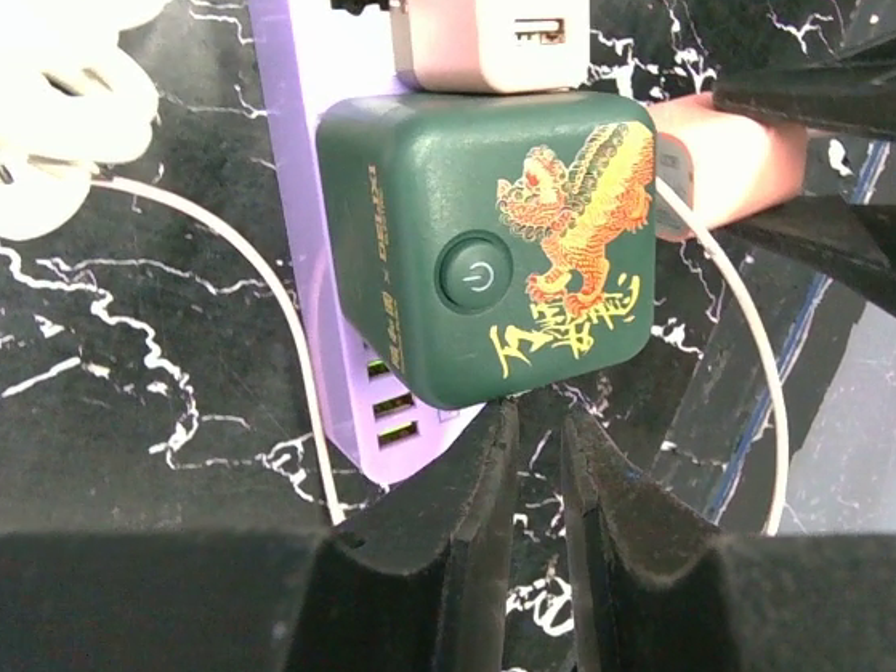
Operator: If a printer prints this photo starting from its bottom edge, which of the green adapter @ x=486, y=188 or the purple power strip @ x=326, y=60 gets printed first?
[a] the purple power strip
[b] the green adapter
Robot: [b] the green adapter
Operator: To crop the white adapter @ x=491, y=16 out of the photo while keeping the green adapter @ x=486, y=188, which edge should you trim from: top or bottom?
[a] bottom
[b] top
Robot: [b] top
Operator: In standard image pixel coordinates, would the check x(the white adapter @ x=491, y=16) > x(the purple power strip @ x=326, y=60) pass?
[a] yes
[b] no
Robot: [a] yes
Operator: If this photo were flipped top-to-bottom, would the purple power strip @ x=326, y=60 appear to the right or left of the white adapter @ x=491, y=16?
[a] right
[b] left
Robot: [b] left
